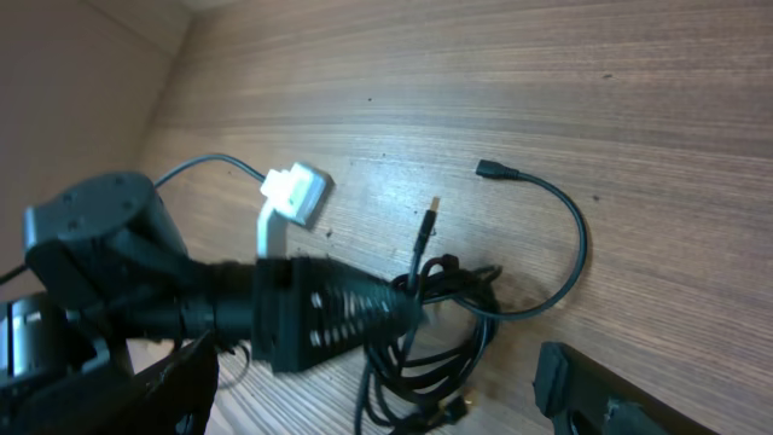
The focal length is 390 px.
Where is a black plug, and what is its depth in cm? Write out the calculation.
Position in the image: (489, 169)
Edge pixels: (477, 167), (518, 175)
Size in pixels = √((518 - 477)² + (175 - 167)²) = 42 px
Real size ≈ 3.8 cm
Distance = focal length × real size / size in pixels = 390 × 3.8 / 42 = 35.3 cm
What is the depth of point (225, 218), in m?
0.599
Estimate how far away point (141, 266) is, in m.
0.223
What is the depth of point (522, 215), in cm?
34.9
